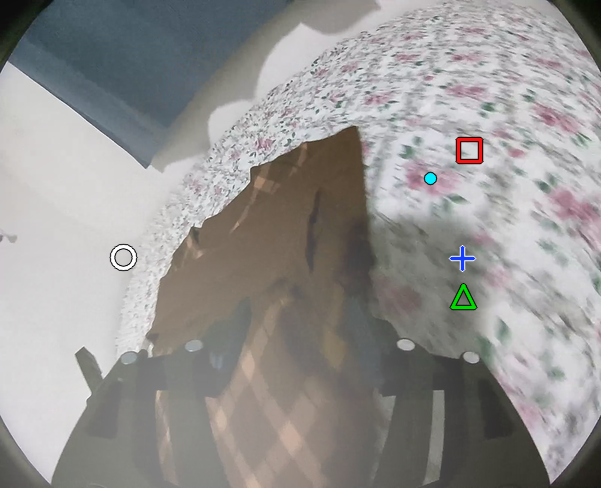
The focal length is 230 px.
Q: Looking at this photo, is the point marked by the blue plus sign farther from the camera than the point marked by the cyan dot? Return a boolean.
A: false
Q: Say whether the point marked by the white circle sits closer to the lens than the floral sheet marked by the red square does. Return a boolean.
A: false
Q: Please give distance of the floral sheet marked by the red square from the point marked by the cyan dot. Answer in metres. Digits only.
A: 0.043
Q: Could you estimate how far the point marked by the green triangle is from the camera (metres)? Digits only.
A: 0.105
